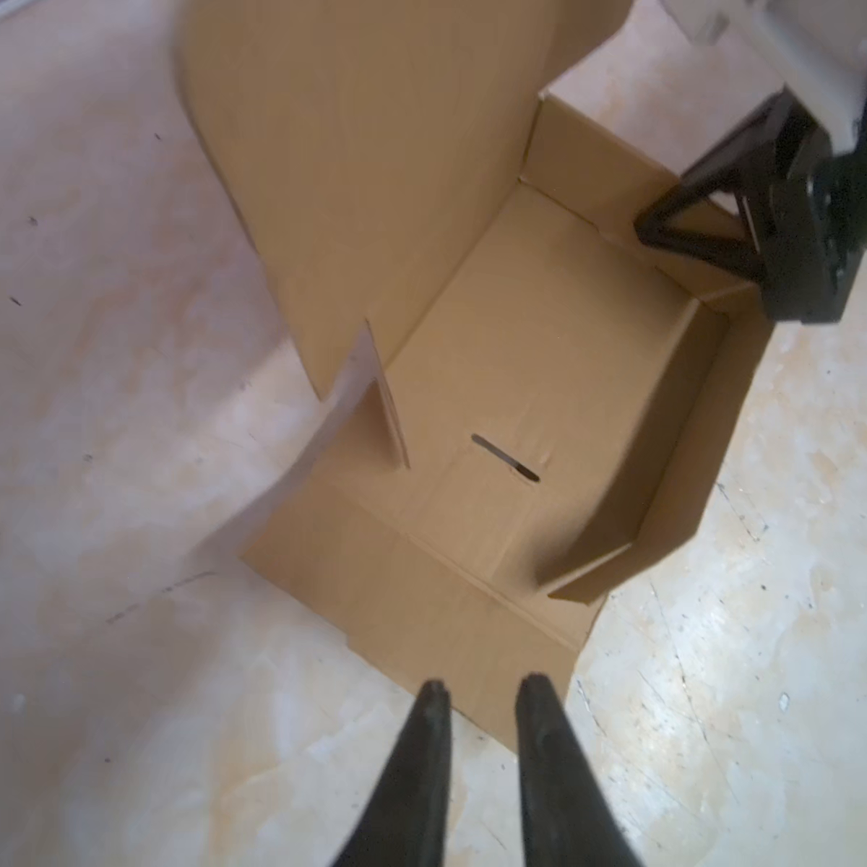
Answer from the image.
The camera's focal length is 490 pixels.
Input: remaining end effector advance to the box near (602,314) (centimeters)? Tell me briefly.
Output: About 21.2 centimetres.
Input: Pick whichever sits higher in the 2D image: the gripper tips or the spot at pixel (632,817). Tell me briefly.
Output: In the 2D image, the gripper tips appear higher than the spot at pixel (632,817).
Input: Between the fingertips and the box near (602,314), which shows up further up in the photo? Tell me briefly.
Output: In the photo, the box near (602,314) appears further up.
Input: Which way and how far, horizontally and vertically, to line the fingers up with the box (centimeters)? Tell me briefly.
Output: Jog 7.0 centimetres to the right and 1.7 centimetres up.
